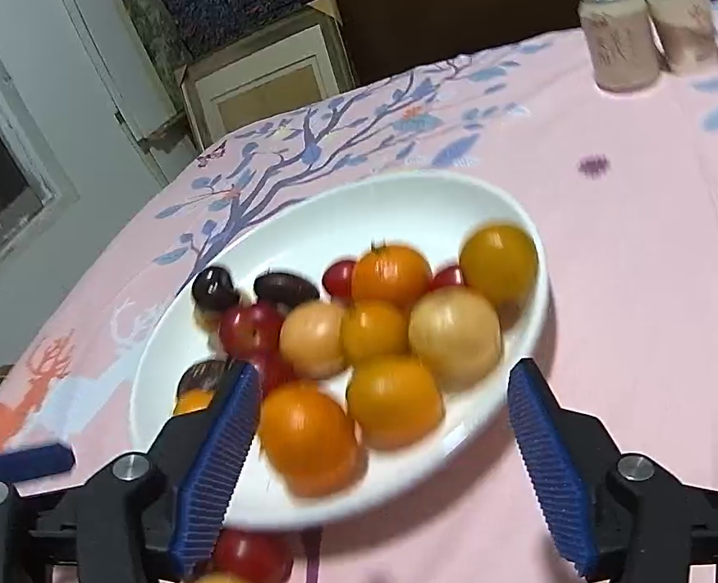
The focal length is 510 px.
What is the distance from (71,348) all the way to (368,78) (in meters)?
1.179

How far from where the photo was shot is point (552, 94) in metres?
0.428

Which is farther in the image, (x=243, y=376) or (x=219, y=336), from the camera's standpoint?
(x=219, y=336)

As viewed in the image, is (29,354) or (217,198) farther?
(217,198)

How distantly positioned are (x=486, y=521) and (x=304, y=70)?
1.411 m

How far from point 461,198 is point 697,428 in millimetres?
199

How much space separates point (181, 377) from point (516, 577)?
0.713 feet

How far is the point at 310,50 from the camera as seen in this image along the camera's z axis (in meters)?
1.332

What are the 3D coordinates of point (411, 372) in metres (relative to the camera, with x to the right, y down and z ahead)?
(0.022, 0.035, 0.213)

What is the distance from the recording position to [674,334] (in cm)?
20.0

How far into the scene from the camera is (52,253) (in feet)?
4.246

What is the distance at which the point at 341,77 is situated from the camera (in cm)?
133.9

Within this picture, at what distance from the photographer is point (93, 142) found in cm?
138.6

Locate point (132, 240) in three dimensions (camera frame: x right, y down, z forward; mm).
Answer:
(-286, -59, 591)

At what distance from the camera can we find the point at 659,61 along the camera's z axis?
366 millimetres

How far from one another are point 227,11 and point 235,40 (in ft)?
0.395

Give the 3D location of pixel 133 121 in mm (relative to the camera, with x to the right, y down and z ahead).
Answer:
(-766, -550, 1508)

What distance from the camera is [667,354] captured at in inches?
7.68

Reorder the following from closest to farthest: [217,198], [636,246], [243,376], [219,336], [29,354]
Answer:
1. [243,376]
2. [636,246]
3. [219,336]
4. [29,354]
5. [217,198]

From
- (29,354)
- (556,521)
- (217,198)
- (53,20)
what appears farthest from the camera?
(53,20)

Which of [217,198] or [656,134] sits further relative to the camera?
[217,198]

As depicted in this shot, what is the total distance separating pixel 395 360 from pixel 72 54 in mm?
1600

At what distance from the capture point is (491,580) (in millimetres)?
163
